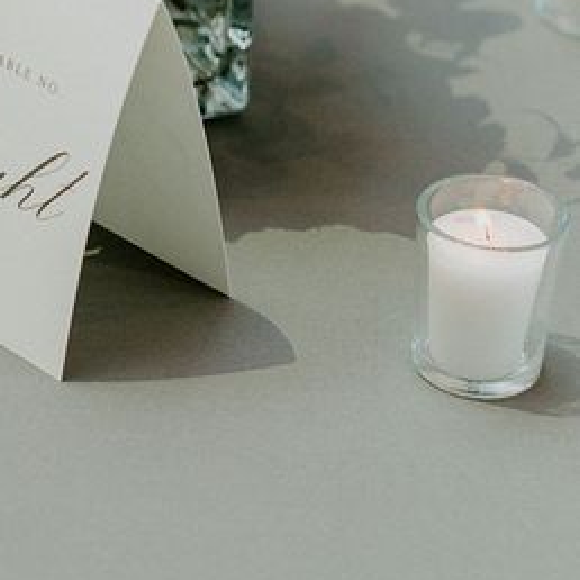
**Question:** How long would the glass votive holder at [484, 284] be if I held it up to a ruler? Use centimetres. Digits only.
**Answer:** 6.8

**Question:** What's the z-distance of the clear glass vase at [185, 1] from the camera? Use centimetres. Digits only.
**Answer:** 125.7

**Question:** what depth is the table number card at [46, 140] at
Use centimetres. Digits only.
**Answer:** 113.4

